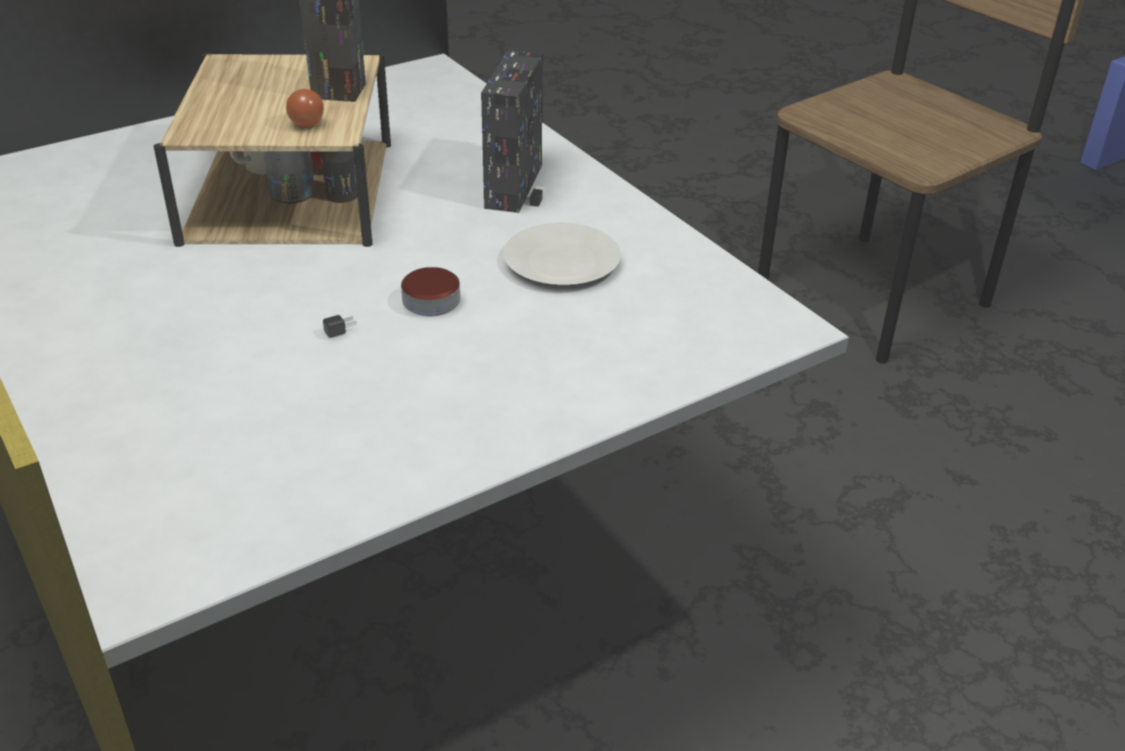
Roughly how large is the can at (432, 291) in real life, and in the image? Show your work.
True size ≈ 8.4 cm
Edge pixels: (401, 291), (460, 291)
Size in the image = 460 - 401 = 59 px
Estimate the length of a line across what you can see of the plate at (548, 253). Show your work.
True size ≈ 17.8 cm
Edge pixels: (504, 253), (620, 253)
Size in the image = 620 - 504 = 116 px
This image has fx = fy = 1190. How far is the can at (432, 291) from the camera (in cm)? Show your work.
Depth = focal length × true size / size in the image = 1190 × 8.4 / 59 = 169.4 cm
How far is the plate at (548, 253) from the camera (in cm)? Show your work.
Depth = focal length × true size / size in the image = 1190 × 17.8 / 116 = 182.6 cm
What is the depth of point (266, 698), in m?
1.943
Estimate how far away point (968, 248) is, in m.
3.105
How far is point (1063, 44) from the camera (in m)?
2.486
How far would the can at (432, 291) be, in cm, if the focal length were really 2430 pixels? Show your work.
Depth = focal length × true size / size in the image = 2430 × 8.4 / 59 = 346.0 cm
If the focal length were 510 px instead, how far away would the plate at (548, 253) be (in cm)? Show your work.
Depth = focal length × true size / size in the image = 510 × 17.8 / 116 = 78.3 cm
